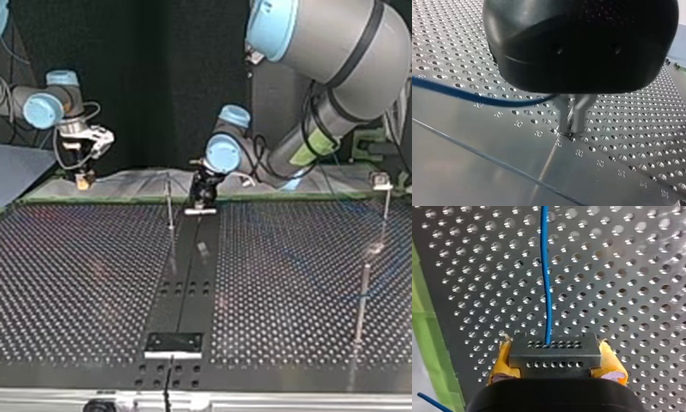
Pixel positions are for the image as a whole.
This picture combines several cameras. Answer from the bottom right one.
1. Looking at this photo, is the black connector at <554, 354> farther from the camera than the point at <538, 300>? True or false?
False
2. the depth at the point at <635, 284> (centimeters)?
25.5
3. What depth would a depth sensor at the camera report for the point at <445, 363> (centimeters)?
34.9
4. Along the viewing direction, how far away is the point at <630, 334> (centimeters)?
27.9
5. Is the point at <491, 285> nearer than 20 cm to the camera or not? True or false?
False
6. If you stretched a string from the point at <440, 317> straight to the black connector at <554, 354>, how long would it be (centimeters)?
24.6
